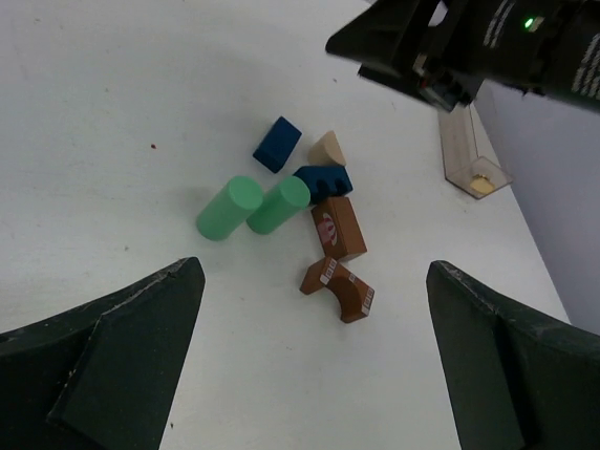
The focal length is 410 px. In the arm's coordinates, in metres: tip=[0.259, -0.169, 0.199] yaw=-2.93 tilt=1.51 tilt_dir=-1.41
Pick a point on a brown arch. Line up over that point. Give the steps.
Brown arch: at (336, 287)
Spot straight below the gripper: (149, 372)
Error right in the image: about 0.143 m
Error up in the image: about 0.096 m
Image right, in the arm's axes = (cos(yaw), sin(yaw)) = (cos(-2.93), sin(-2.93)) = (-0.978, -0.210)
Image up, in the arm's axes = (-sin(yaw), cos(yaw)) = (0.210, -0.978)
Move = error right * image right + error up * image up = 0.143 * (-0.978, -0.210) + 0.096 * (0.210, -0.978) = (-0.120, -0.124) m
New position = tip + move = (0.259, -0.169) + (-0.120, -0.124) = (0.139, -0.293) m
Distance to move = sqrt((-0.120)^2 + (-0.124)^2) = 0.173 m
Lined up before moving (within 0.02 m)? 0.173 >= 0.02, so no
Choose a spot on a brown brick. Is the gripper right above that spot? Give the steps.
Brown brick: at (339, 227)
Spot straight below the gripper: (149, 372)
Error right in the image: about 0.130 m
Error up in the image: about 0.147 m
Image right, in the arm's axes = (cos(yaw), sin(yaw)) = (cos(-2.93), sin(-2.93)) = (-0.978, -0.210)
Image up, in the arm's axes = (-sin(yaw), cos(yaw)) = (0.210, -0.978)
Move = error right * image right + error up * image up = 0.130 * (-0.978, -0.210) + 0.147 * (0.210, -0.978) = (-0.096, -0.171) m
New position = tip + move = (0.259, -0.169) + (-0.096, -0.171) = (0.163, -0.340) m
Distance to move = sqrt((-0.096)^2 + (-0.171)^2) = 0.196 m
Lined up (within 0.02 m)? 0.196 >= 0.02, so no
